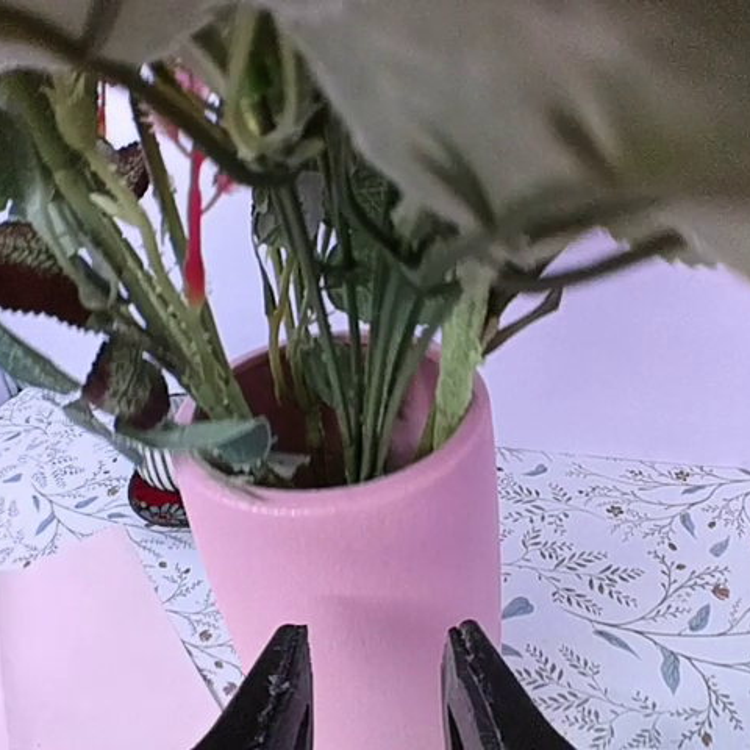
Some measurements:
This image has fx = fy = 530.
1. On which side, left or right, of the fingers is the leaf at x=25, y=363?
From what I can see, left.
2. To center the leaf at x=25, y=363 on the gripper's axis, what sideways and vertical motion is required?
Move the gripper 66 mm to the left and 52 mm up.
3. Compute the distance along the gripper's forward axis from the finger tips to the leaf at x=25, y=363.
Looks like 17 mm.
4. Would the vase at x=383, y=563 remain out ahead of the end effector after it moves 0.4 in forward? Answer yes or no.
Yes.
